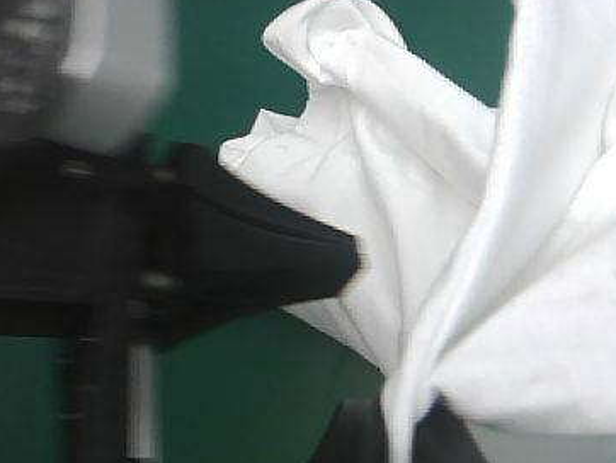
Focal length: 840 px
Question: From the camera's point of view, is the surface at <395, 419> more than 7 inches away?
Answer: no

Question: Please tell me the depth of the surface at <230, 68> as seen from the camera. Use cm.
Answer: 54.4 centimetres

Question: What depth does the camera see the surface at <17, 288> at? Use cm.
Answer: 21.8 centimetres

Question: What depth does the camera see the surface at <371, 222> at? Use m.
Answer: 0.400 metres

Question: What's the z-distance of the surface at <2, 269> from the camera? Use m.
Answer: 0.219 metres

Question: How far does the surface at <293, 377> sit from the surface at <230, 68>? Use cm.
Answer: 21.2 centimetres

